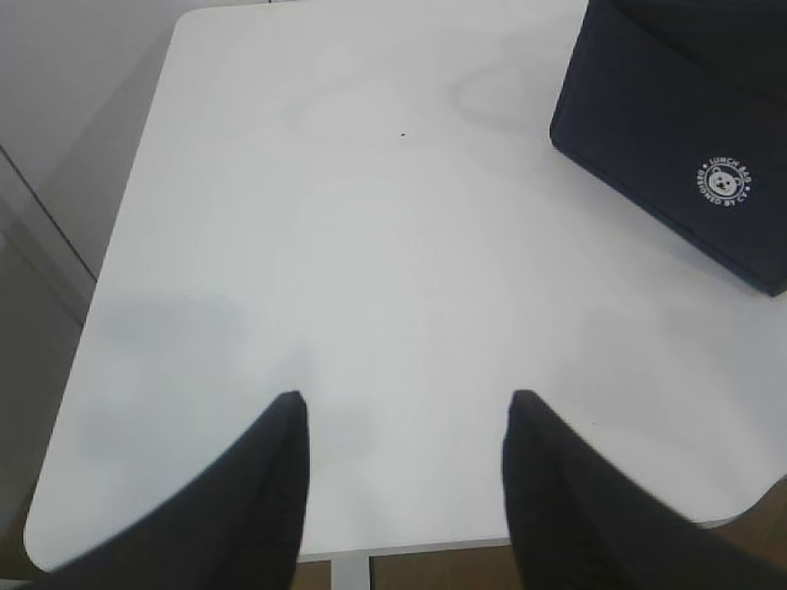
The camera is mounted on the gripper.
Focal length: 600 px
Prompt: To push the white logo off the nearer of the photo's left and right edges, which side of it do I poke, left or right? Format: JSON
Response: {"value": "left"}

Prompt: With the picture turned half a revolution, where would the white logo lie relative to the gripper, right or left? Format: JSON
Response: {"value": "left"}

